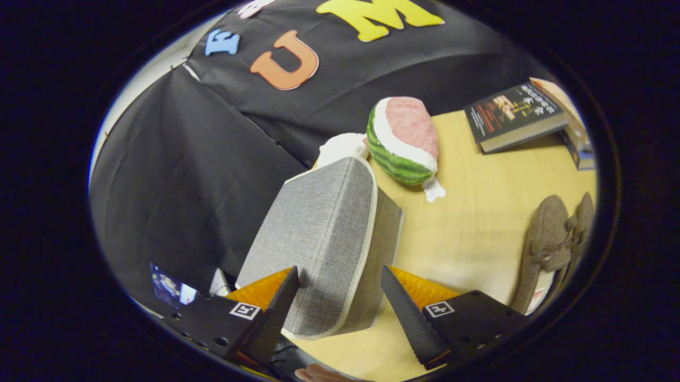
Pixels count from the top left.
I'd like the distance from the camera to the light wooden table at (477, 223). (Unit: centimeters)
21.0
Find a plush watermelon slice and give the pixel.
(405, 139)
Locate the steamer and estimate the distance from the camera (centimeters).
No steamer in view
What's the z-distance of pixel (445, 90) from the camera in centimeters?
40.8
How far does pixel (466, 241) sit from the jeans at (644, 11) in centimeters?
Not in view
Point to the grey fabric storage box.
(324, 244)
